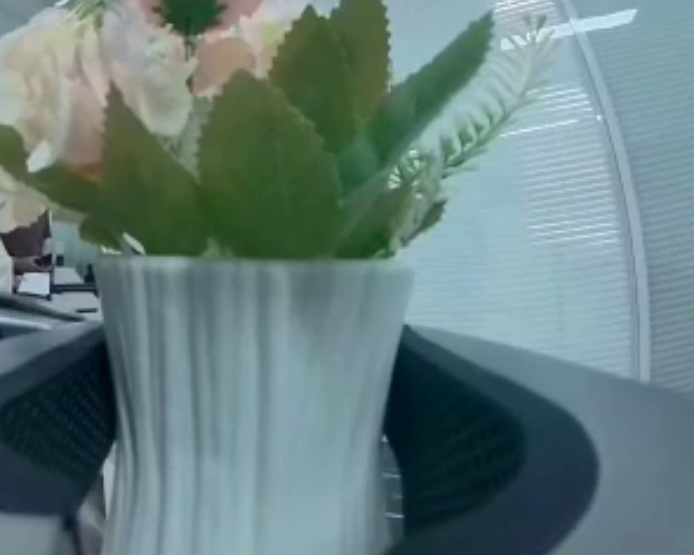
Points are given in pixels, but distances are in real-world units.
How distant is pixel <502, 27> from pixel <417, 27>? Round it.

about 30 centimeters

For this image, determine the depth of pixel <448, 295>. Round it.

about 116 centimeters

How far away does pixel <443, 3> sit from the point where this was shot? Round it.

about 105 centimeters

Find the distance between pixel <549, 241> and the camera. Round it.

about 104 centimeters

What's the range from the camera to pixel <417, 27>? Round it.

about 110 centimeters

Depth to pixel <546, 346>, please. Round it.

about 106 centimeters

